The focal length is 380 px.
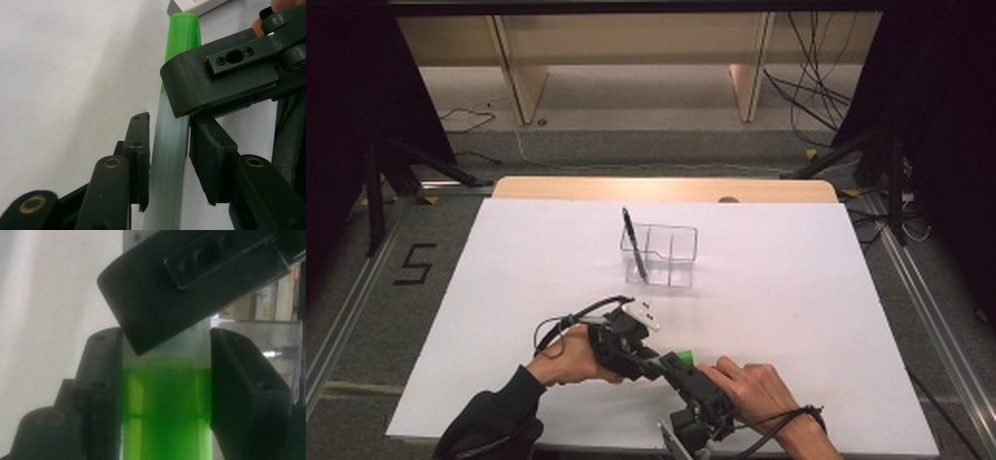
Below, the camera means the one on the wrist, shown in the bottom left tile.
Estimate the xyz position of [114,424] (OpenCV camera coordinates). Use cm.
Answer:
(-0.7, 1.5, 7.2)

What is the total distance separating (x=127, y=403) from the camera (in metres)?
0.084

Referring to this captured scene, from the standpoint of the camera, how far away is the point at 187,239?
0.241 feet

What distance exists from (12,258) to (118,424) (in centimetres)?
8.5

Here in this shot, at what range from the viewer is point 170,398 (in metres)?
0.083

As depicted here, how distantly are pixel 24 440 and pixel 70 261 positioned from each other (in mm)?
119

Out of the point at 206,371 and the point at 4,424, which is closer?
the point at 206,371

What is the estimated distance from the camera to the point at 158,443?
0.275 feet

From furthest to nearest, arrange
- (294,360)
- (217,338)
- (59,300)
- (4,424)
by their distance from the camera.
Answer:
1. (294,360)
2. (59,300)
3. (4,424)
4. (217,338)

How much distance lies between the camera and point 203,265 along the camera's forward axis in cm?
7.1

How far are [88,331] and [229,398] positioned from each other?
0.118 meters

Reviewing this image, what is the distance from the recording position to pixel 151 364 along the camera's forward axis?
0.083 m

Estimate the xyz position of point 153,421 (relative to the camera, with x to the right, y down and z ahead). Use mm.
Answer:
(0, 17, 84)

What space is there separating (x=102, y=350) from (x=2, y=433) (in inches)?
2.77

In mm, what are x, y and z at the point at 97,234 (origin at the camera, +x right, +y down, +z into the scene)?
(-28, -56, 186)

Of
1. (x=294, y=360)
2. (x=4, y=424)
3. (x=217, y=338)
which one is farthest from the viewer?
(x=294, y=360)

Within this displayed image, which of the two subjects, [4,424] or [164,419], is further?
[4,424]

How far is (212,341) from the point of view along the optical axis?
0.089 metres

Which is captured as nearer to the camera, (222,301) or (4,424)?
(222,301)

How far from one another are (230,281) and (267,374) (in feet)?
0.070

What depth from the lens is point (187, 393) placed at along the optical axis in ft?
0.275

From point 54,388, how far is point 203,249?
0.112m

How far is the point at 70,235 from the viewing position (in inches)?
6.44
